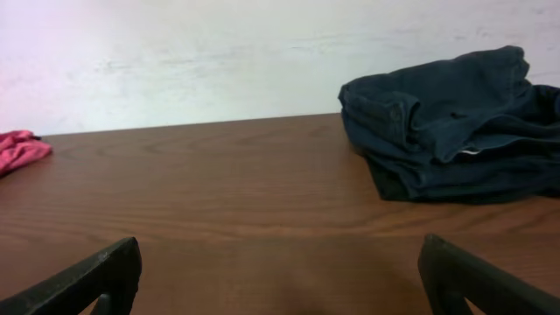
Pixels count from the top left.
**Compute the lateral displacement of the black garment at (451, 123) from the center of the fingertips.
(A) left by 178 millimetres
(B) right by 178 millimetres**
(B) right by 178 millimetres

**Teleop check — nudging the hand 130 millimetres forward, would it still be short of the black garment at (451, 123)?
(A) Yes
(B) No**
(A) Yes

